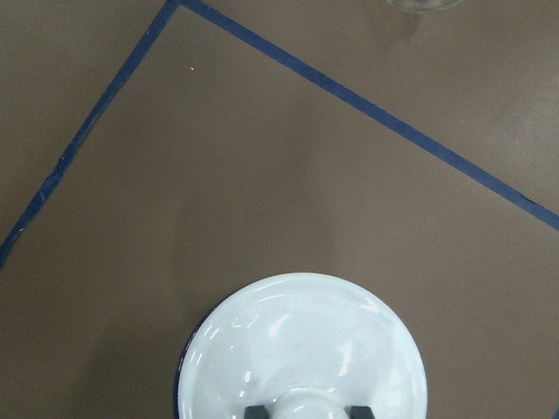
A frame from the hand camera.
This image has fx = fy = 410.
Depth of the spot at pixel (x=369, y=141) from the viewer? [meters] 0.296 m.
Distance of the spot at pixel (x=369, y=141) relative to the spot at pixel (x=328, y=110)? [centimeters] I get 3.7 cm.
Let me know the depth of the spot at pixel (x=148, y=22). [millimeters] Approximately 300 mm.
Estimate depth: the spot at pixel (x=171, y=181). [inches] About 11.5 in from the camera.
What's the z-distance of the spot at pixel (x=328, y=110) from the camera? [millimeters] It's roughly 297 mm from the lens.
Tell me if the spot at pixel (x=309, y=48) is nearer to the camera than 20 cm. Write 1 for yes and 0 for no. 0
